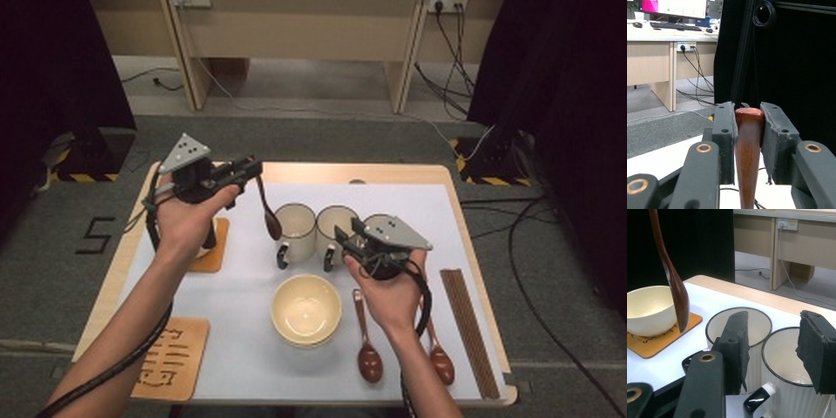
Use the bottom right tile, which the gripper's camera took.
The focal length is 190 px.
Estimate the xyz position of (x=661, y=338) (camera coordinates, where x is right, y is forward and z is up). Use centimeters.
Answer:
(-13.4, 38.8, -4.8)

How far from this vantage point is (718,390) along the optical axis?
0.054 metres

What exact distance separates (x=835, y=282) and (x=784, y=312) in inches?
75.23

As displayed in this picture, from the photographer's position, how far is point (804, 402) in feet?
0.574

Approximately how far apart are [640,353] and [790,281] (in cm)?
190.4

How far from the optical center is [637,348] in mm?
370

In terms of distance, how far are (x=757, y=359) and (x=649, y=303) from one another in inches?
12.24

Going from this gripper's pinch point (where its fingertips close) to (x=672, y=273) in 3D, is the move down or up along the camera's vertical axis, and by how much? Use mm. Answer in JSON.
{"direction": "up", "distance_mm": 46}

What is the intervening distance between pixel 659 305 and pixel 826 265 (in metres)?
1.459

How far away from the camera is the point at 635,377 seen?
0.319 m

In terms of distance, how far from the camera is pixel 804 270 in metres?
1.983

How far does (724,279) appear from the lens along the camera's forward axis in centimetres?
169.7

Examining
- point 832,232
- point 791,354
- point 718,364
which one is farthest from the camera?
point 832,232

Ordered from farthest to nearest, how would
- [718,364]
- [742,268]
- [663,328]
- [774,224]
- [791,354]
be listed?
[742,268] > [774,224] > [663,328] > [791,354] > [718,364]

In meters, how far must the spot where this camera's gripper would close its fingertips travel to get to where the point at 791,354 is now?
0.151

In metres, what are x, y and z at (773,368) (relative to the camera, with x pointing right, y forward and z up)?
(0.056, 0.242, -0.072)

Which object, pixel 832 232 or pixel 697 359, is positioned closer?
pixel 697 359

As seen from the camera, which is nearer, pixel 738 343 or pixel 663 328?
pixel 738 343

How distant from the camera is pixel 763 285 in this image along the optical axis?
2054 millimetres

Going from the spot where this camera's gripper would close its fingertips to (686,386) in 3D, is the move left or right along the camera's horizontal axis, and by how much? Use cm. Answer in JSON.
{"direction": "left", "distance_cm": 3.7}

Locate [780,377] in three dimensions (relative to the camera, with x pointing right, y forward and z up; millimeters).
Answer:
(47, 175, -61)

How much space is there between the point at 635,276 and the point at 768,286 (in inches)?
51.82

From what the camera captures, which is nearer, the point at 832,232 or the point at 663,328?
the point at 663,328

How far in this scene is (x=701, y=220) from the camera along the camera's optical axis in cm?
145.0

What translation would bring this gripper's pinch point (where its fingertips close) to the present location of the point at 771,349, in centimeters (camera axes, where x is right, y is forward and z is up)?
(2.4, 11.4, -3.7)

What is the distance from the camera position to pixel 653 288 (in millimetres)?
435

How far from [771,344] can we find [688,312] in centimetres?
10.3
